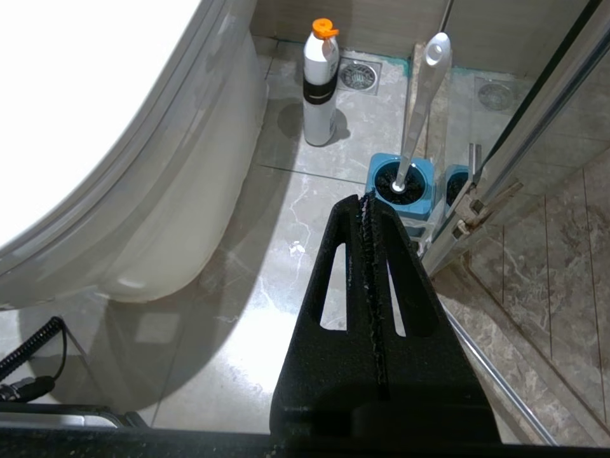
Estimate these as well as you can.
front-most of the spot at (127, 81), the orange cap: the spot at (127, 81)
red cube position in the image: not in frame
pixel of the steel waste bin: can't see any steel waste bin
